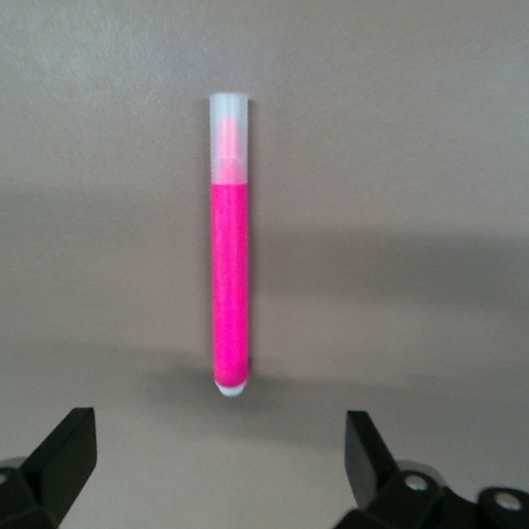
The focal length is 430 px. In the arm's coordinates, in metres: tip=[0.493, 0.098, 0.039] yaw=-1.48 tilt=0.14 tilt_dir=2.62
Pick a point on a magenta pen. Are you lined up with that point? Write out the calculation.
Magenta pen: at (230, 289)
Spot straight below the gripper: (232, 388)
Error right in the image ≈ 0.001 m
Error up in the image ≈ 0.045 m
Image right, in the arm's axes = (cos(yaw), sin(yaw)) = (cos(-1.48), sin(-1.48)) = (0.091, -0.996)
Image up, in the arm's axes = (-sin(yaw), cos(yaw)) = (0.996, 0.091)
Move = error right × image right + error up × image up = 0.001 × (0.091, -0.996) + 0.045 × (0.996, 0.091) = (0.045, 0.003) m
Target = tip + move = (0.493, 0.098) + (0.045, 0.003) = (0.538, 0.101) m
Length of the move = √(0.045² + 0.003²) = 0.045 m
Lined up (within 0.02 m)? 0.045 ≥ 0.02, so no
